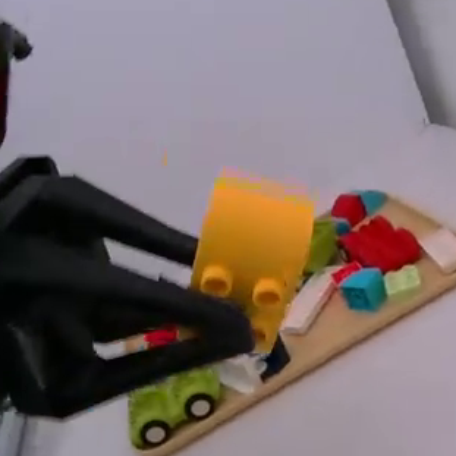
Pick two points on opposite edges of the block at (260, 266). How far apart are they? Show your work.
Real size ≈ 3.2 cm
Edge pixels: (199, 248), (301, 278)
Apparent size = √((301 - 199)² + (278 - 248)²) = 106 px
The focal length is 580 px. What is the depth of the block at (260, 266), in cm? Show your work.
Distance = focal length × real size / apparent size = 580 × 3.2 / 106 = 17.5 cm
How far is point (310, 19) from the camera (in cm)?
79.4
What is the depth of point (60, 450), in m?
0.61
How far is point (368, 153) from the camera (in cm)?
88.0
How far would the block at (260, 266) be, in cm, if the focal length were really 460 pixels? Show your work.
Distance = focal length × real size / apparent size = 460 × 3.2 / 106 = 13.9 cm
